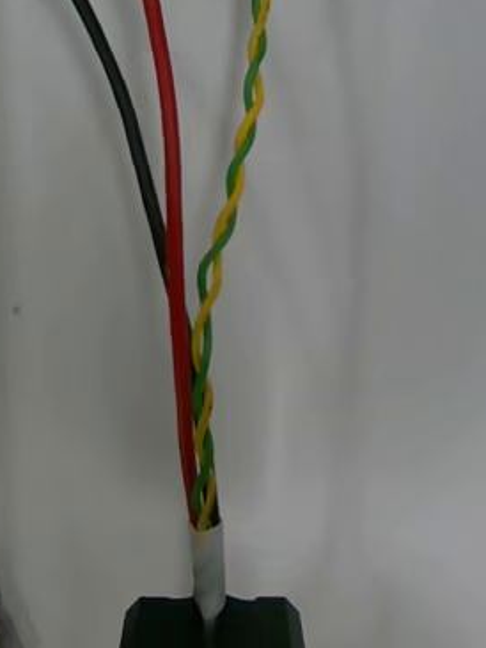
**How far back from the lens is the surface at (213, 455) (cm)? Digits only.**
11.9

**Depth reading at the surface at (467, 233) (cm)? Digits only.**
10.4

**Estimate how far from the lens the surface at (258, 506) is. Measure in cm. Digits only.**
12.3

**Tell me how far into the scene the surface at (117, 402) sits, measured from the camera. Measure in cm. Digits only.**
11.8

**So how far away from us is the surface at (394, 572) in this picture (cm)? Digits only.**
12.5

**Distance of the surface at (366, 389) relative to the surface at (467, 233) (cm)? Digits only.**
2.9

